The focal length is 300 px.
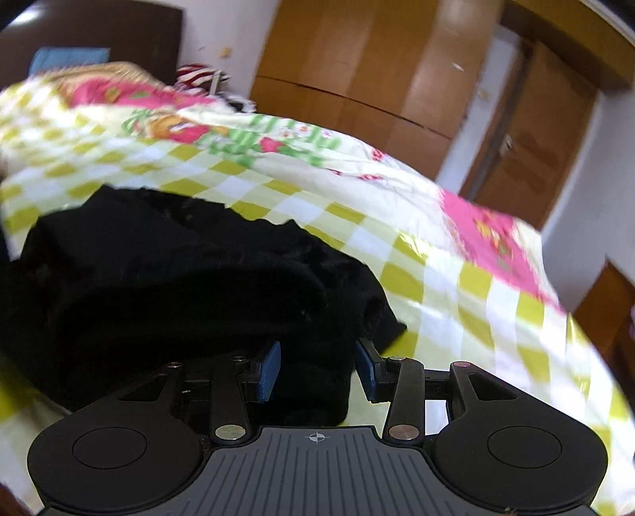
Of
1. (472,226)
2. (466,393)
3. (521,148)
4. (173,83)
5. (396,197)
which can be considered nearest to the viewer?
(466,393)

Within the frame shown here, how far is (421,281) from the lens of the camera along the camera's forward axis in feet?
1.165

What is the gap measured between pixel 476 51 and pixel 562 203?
1.571 meters

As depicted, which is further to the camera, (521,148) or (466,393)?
(521,148)

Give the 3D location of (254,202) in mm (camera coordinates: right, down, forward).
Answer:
(-91, -102, 405)

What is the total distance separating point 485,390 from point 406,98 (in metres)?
2.170

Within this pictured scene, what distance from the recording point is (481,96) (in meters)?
1.913

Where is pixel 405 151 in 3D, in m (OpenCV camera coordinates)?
(0.623, -0.885, 1.943)

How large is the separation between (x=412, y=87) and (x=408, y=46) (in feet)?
1.080

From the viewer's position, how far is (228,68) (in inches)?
68.76

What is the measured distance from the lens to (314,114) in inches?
79.52

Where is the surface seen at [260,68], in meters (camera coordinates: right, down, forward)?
(-0.478, -1.700, 1.974)

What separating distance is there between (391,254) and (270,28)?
97.66 inches

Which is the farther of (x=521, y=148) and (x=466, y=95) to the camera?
(x=521, y=148)

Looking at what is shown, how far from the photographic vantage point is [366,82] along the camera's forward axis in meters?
1.777

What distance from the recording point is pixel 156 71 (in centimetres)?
109.3

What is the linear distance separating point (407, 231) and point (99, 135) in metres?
0.715

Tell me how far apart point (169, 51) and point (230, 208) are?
149.2 centimetres

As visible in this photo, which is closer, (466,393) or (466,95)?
(466,393)

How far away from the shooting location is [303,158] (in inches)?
28.05

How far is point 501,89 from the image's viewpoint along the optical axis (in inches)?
71.50

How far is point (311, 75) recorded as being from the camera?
1.876m

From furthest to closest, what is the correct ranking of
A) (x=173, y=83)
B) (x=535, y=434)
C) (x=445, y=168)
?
(x=445, y=168)
(x=173, y=83)
(x=535, y=434)
